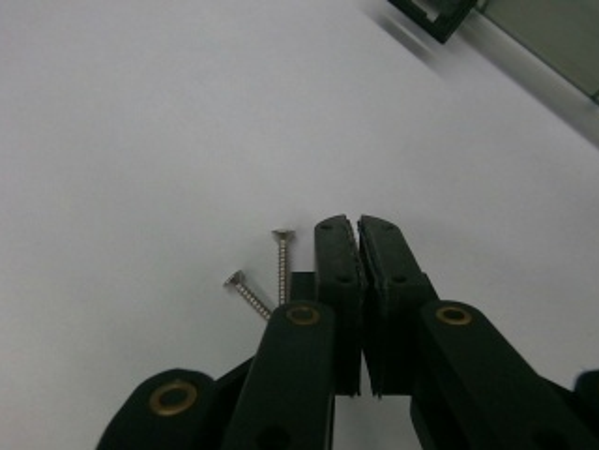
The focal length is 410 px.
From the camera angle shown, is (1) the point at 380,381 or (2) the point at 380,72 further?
(2) the point at 380,72

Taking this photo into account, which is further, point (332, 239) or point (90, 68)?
point (90, 68)

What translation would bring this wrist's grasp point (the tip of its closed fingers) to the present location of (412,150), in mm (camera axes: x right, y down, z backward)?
(21, -29, -13)

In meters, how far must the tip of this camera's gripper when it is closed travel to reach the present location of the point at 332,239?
0.02

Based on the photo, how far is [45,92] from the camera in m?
0.14

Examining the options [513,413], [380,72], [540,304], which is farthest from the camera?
[380,72]

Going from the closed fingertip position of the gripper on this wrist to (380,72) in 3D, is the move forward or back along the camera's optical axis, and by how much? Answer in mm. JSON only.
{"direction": "forward", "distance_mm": 19}

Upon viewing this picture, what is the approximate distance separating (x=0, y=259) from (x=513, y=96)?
6.62 inches

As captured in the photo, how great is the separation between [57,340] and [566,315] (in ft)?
0.48

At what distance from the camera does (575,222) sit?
0.12 m

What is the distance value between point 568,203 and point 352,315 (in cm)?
8.4

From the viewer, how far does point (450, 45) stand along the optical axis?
131mm

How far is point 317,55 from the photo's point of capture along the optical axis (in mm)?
135

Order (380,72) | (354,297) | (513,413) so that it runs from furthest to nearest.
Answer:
(380,72)
(354,297)
(513,413)

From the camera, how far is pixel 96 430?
11.6cm

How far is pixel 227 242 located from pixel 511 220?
0.278 ft

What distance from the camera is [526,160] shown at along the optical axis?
0.12 m

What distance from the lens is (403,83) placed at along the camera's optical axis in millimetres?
130

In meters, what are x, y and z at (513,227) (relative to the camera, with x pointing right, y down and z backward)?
(0.063, 0.001, -0.117)

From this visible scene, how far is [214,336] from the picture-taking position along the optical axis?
0.12 m

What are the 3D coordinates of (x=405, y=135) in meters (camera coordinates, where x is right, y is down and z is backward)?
(0.033, -0.028, -0.126)

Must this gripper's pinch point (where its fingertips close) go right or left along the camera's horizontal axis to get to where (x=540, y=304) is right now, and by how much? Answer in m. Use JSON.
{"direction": "right", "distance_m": 0.054}

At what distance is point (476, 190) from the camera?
0.394 feet

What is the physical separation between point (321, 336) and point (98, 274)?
0.09 meters

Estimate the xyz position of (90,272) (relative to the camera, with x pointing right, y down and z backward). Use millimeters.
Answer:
(-63, 14, -125)

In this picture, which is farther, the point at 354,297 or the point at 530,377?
the point at 354,297

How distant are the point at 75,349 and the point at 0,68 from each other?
10.1cm
